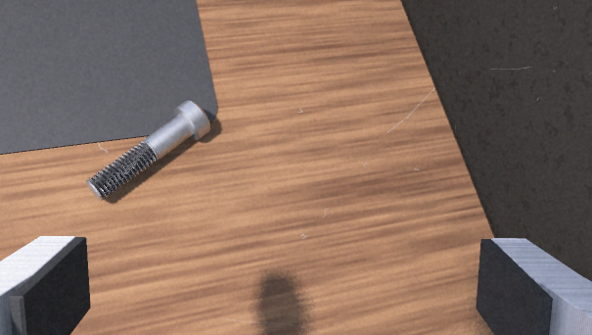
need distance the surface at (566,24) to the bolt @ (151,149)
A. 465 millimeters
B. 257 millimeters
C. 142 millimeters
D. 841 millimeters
B. 257 millimeters
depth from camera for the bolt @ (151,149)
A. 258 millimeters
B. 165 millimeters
A. 258 millimeters
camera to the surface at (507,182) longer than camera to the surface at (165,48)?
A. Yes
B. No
A. Yes
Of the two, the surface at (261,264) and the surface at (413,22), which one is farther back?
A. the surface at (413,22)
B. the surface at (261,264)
A. the surface at (413,22)
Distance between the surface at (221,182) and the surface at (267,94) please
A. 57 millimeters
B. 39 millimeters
A. 57 millimeters
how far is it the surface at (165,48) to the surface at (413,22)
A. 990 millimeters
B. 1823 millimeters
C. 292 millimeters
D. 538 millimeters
C. 292 millimeters
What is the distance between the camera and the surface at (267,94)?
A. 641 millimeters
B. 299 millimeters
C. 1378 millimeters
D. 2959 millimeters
B. 299 millimeters
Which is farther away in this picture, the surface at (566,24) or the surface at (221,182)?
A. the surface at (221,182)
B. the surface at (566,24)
B. the surface at (566,24)
